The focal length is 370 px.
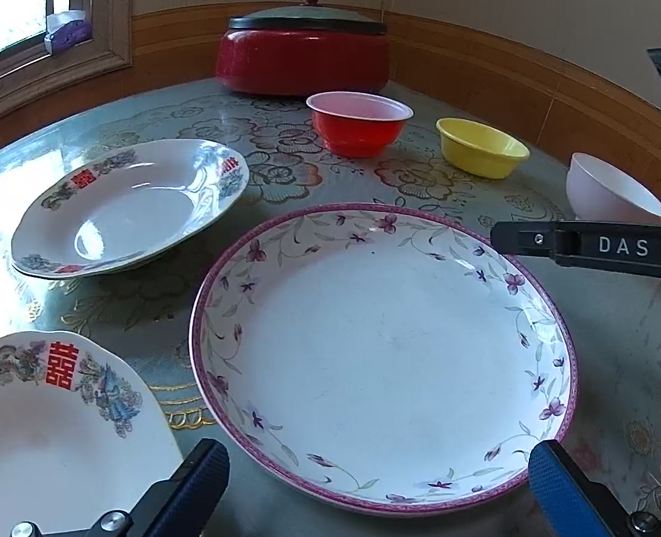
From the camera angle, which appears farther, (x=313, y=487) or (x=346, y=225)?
(x=346, y=225)

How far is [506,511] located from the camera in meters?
0.135

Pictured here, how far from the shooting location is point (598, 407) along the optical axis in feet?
0.592

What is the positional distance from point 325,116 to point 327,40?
269 millimetres

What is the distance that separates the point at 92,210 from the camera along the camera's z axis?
0.927 feet

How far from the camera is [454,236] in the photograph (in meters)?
0.260

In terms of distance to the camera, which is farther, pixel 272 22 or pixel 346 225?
pixel 272 22

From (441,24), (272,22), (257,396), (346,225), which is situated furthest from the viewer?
(441,24)

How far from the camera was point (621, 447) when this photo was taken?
0.157m

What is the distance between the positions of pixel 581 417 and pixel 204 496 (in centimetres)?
21.1

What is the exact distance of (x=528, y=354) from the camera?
7.67 inches

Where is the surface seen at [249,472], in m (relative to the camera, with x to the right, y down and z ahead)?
(-0.040, 0.090, 0.148)

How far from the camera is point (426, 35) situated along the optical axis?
1.407m

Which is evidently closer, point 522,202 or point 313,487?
point 313,487

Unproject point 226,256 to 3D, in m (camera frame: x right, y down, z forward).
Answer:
(-0.061, -0.009, 0.213)

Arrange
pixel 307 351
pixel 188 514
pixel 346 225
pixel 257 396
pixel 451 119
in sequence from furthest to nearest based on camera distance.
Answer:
pixel 451 119
pixel 346 225
pixel 307 351
pixel 257 396
pixel 188 514

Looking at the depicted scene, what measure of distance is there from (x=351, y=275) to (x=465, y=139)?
318 millimetres

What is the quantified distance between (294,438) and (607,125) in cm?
134.8

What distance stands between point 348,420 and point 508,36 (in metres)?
1.513

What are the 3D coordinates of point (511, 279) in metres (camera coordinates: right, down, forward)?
(0.122, 0.004, 0.232)

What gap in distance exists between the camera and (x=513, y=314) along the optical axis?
0.718 feet

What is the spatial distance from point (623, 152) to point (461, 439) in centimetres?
127.2

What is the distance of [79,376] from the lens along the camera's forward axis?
0.456ft
